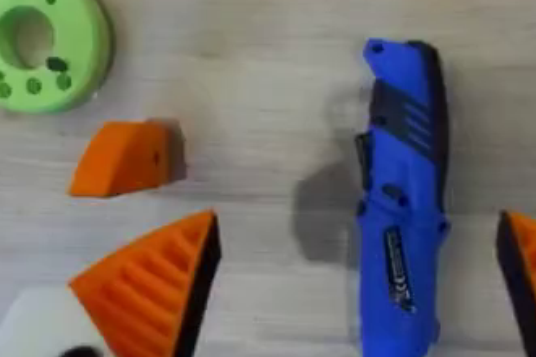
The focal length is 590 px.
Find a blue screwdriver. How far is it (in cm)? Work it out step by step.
Position in the image: (402, 229)
Opposite edges: (357, 226), (447, 226)
Size in the image = 447 - 357 = 90 px
Actual size ≈ 5.3 cm
Depth = focal length · actual size / size in the image = 590 · 5.3 / 90 = 34.7 cm
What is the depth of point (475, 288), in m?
0.383
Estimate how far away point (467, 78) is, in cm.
36.8
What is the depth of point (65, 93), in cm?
35.7
